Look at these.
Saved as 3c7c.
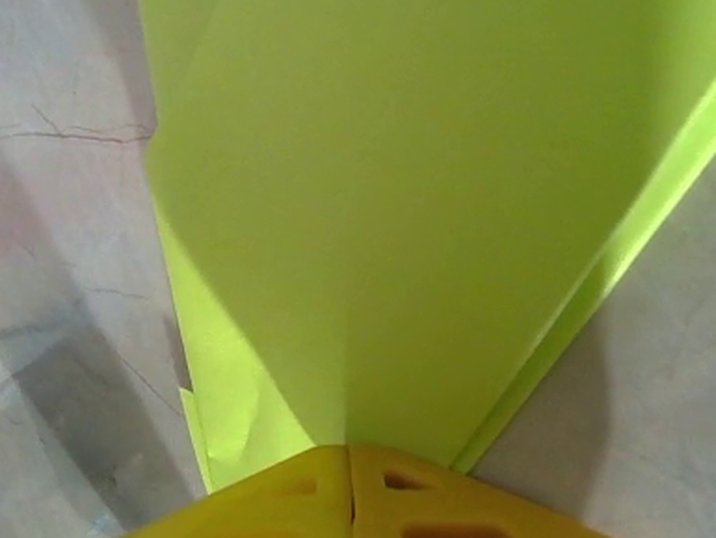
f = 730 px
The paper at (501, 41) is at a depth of 55 mm.
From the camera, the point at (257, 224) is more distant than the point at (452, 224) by 20 mm.
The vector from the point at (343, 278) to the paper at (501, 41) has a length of 34 mm.
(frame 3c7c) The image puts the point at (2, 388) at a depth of 201 mm.
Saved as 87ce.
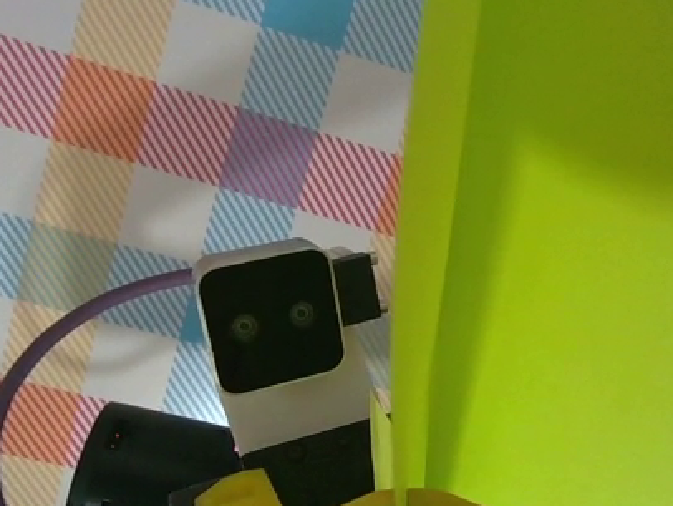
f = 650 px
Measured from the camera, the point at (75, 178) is 447 mm away.
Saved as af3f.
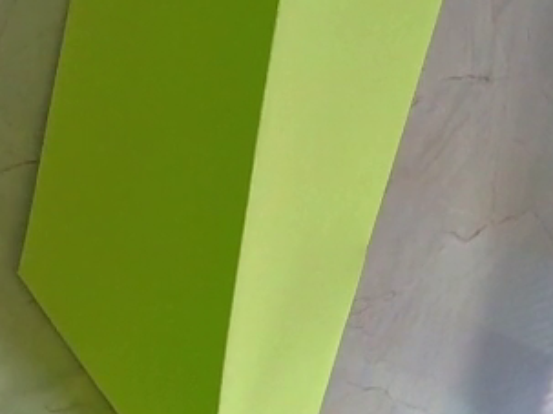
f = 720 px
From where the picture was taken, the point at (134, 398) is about 99 mm away.
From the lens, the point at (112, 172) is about 92 mm away.
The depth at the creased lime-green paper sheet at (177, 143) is 88 mm.
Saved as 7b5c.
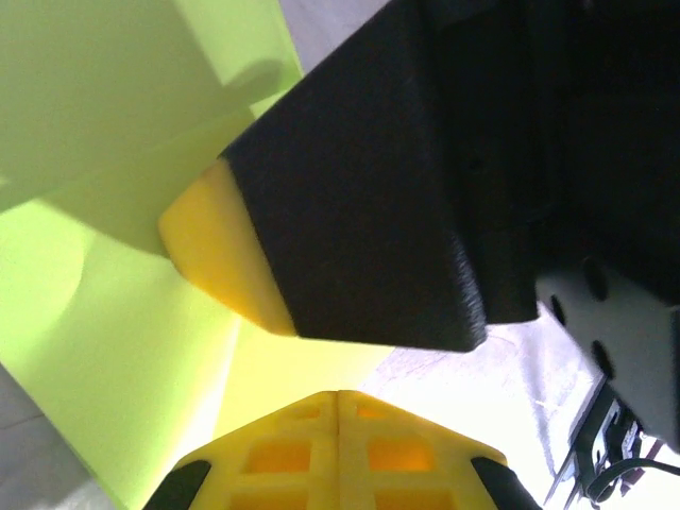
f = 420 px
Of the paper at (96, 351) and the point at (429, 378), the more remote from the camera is the point at (429, 378).
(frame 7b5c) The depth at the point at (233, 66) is 107 mm.
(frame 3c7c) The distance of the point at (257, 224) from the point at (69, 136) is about 42 mm.
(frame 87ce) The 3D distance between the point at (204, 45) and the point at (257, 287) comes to 285 mm.
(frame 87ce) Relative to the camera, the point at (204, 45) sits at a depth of 443 mm.
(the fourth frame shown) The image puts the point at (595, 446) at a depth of 284 mm.
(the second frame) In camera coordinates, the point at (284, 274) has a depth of 207 mm.
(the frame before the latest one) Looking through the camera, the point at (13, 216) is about 96 mm away.
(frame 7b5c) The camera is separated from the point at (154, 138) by 96 mm.
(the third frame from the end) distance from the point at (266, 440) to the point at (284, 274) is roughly 53 mm
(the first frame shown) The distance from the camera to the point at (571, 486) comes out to 73 mm.
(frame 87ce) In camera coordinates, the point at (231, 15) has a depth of 442 mm.
